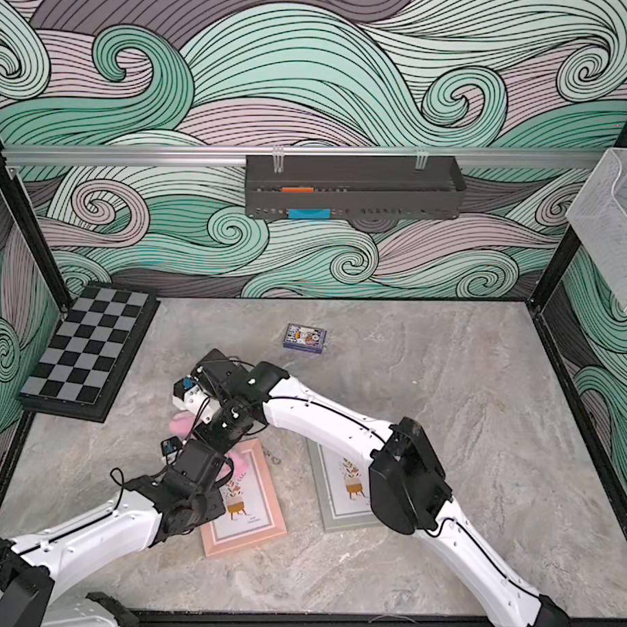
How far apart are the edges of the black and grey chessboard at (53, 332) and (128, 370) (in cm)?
20.5
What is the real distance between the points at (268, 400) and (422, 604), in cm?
43.4
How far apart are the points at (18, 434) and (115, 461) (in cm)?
25.9
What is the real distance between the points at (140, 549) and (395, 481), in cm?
31.6
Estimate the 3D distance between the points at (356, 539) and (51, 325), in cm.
87.0
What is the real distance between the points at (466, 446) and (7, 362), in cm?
94.6
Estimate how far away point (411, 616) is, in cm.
80.3
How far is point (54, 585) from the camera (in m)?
0.437
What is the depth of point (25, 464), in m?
0.961
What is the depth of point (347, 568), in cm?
83.6
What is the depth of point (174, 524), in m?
0.642
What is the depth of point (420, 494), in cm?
62.7
